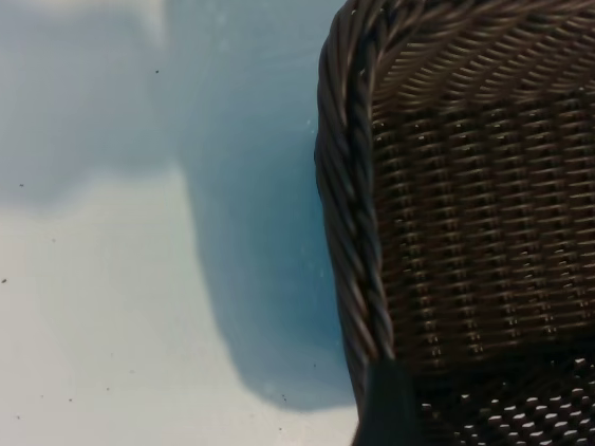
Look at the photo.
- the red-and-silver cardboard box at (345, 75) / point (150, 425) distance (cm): not found
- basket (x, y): (466, 205)
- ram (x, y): not in view
